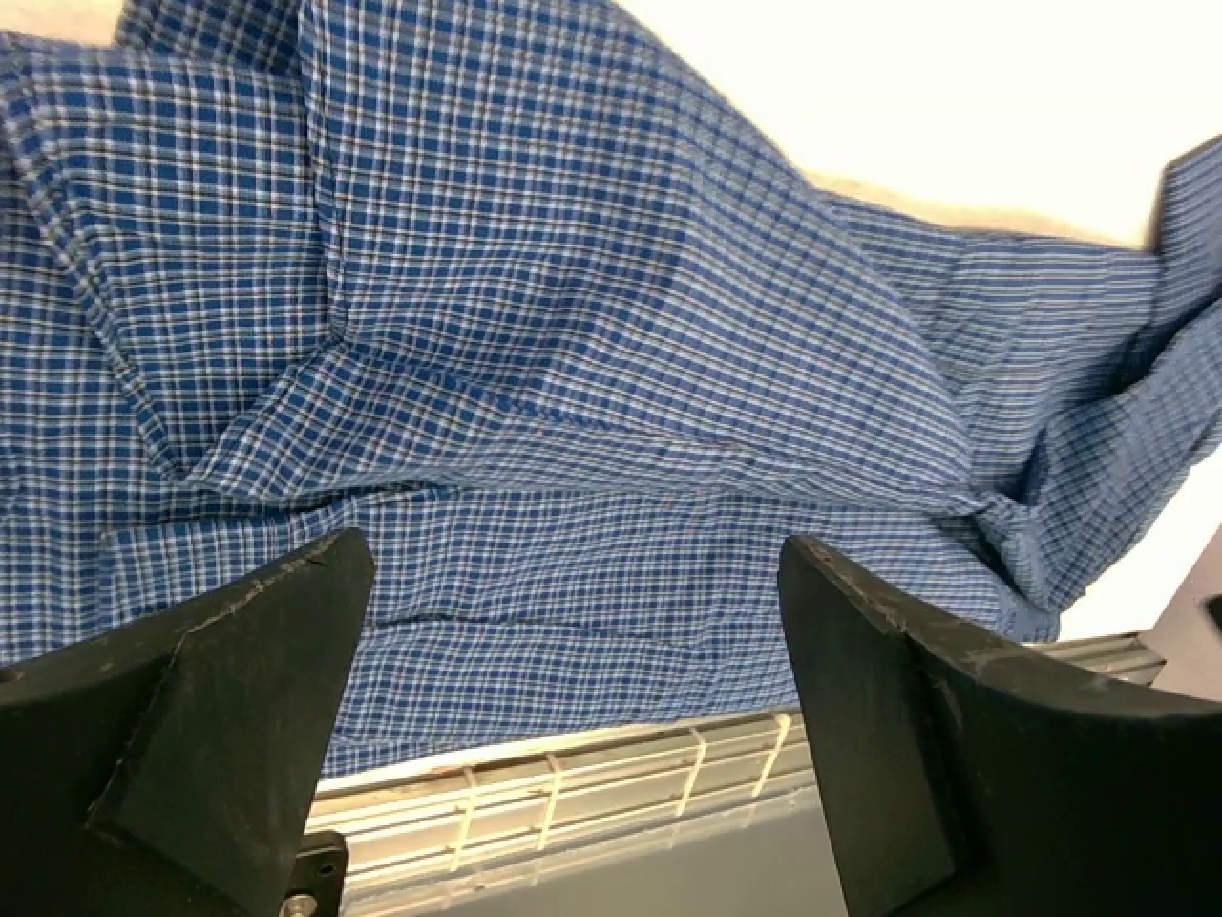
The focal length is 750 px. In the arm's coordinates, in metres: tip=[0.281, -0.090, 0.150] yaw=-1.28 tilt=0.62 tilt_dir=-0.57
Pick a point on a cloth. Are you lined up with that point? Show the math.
Cloth: at (447, 277)
Where the gripper would land, going straight down: (422, 379)
Gap right in the picture ~ 0.013 m
Gap up in the picture ~ 0.029 m
Picture right, in the arm's axes = (cos(yaw), sin(yaw)) = (cos(-1.28), sin(-1.28)) = (0.287, -0.958)
Picture up, in the arm's axes = (-sin(yaw), cos(yaw)) = (0.958, 0.287)
Move = gap right * picture right + gap up * picture up = 0.013 * (0.287, -0.958) + 0.029 * (0.958, 0.287) = (0.032, -0.004) m
Target = tip + move = (0.281, -0.090) + (0.032, -0.004) = (0.313, -0.094) m
Distance to move = sqrt(0.032**2 + (-0.004)**2) = 0.032 m
Lined up (within 0.02 m)? 0.032 >= 0.02, so no
